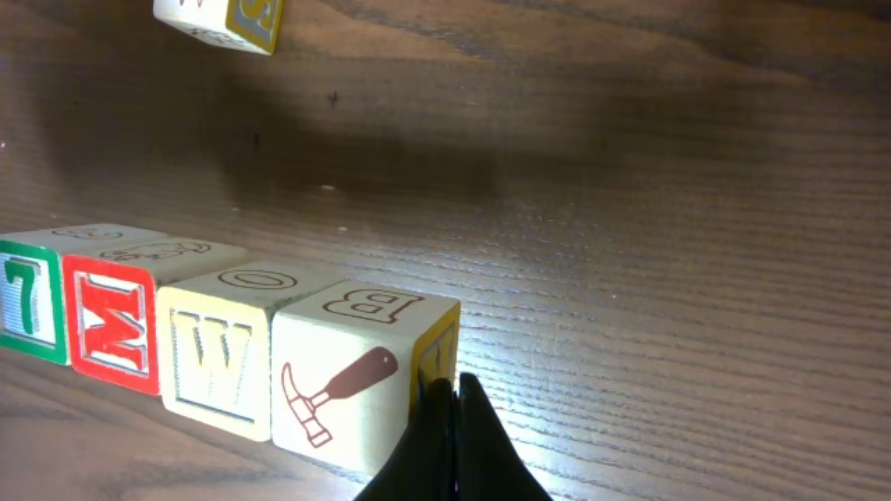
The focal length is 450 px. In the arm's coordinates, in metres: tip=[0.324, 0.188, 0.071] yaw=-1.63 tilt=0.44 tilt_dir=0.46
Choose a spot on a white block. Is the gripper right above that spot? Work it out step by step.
White block: pixel (341, 390)
Spot straight below the gripper: (490, 330)
Offset right in the picture: about -0.017 m
Offset up in the picture: about 0.008 m, ignoring height (the point only appears below the landing spot because of the viewpoint)
Picture right, in the arm's axes = (cos(yaw), sin(yaw)) = (cos(-1.63), sin(-1.63)) = (-0.059, -0.998)
Picture up, in the arm's axes = (-sin(yaw), cos(yaw)) = (0.998, -0.059)
Move = offset right * picture right + offset up * picture up = -0.017 * (-0.059, -0.998) + 0.008 * (0.998, -0.059) = (0.009, 0.016) m
New position = tip + move = (0.324, 0.188) + (0.009, 0.016) = (0.333, 0.204) m
Distance to move = sqrt(0.009^2 + 0.016^2) = 0.018 m
Lined up (within 0.02 m)? 0.018 < 0.02, so yes
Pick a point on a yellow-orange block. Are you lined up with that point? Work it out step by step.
Yellow-orange block: pixel (216, 355)
Spot straight below the gripper: (490, 330)
Offset right in the picture: about -0.046 m
Offset up in the picture: about 0.012 m, ignoring height (the point only appears below the landing spot because of the viewpoint)
Picture right, in the arm's axes = (cos(yaw), sin(yaw)) = (cos(-1.63), sin(-1.63)) = (-0.059, -0.998)
Picture up, in the arm's axes = (-sin(yaw), cos(yaw)) = (0.998, -0.059)
Move = offset right * picture right + offset up * picture up = -0.046 * (-0.059, -0.998) + 0.012 * (0.998, -0.059) = (0.015, 0.045) m
New position = tip + move = (0.324, 0.188) + (0.015, 0.045) = (0.339, 0.233) m
Distance to move = sqrt(0.015^2 + 0.045^2) = 0.047 m
Lined up (within 0.02 m)? 0.047 >= 0.02, so no
